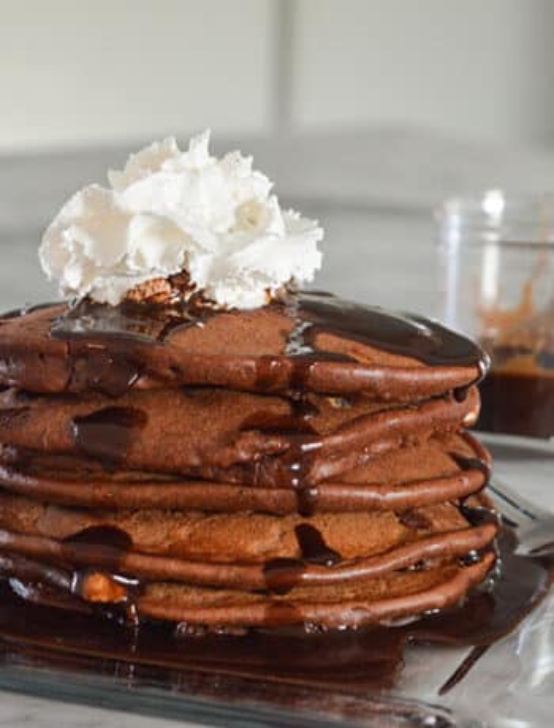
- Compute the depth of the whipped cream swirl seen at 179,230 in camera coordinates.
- About 54.1 centimetres.
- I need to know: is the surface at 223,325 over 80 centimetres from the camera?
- Nope.
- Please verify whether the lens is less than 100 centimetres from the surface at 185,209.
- Yep.
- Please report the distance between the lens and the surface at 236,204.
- Maybe 55.7 centimetres.
